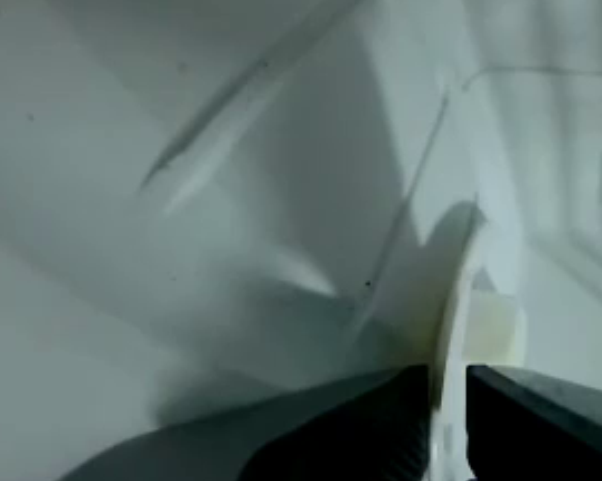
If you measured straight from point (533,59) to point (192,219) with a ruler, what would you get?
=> Just about 170 millimeters.
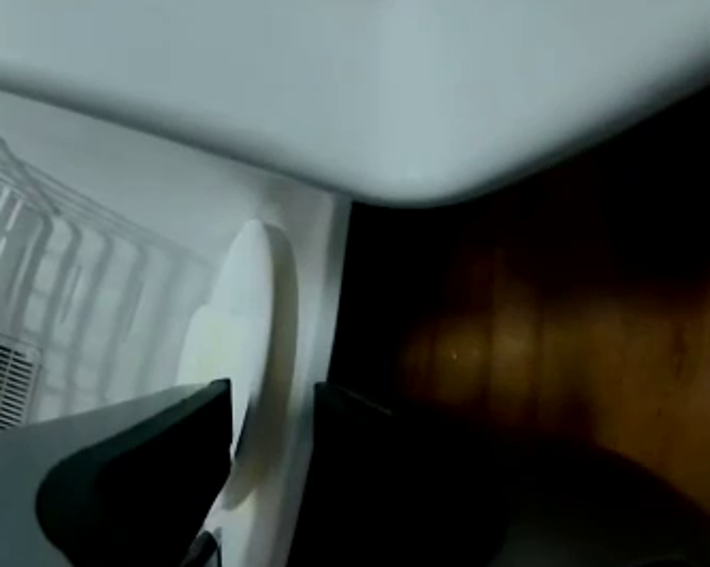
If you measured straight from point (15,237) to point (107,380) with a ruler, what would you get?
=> Just about 157 millimeters.
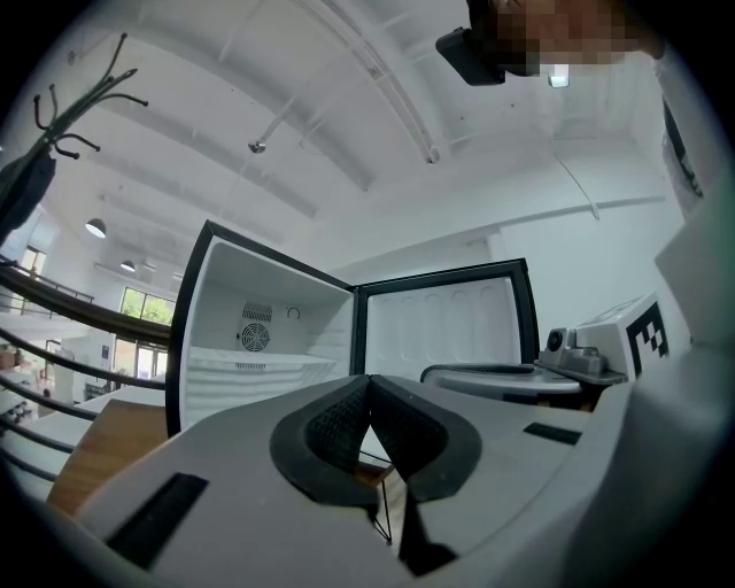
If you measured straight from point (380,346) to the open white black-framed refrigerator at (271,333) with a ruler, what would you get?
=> Just about 412 millimeters.
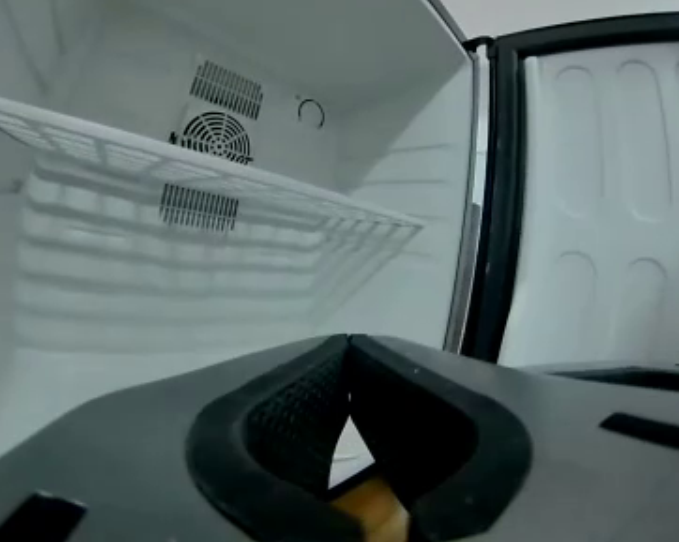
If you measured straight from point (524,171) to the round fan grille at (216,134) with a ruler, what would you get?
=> Just about 386 millimeters.
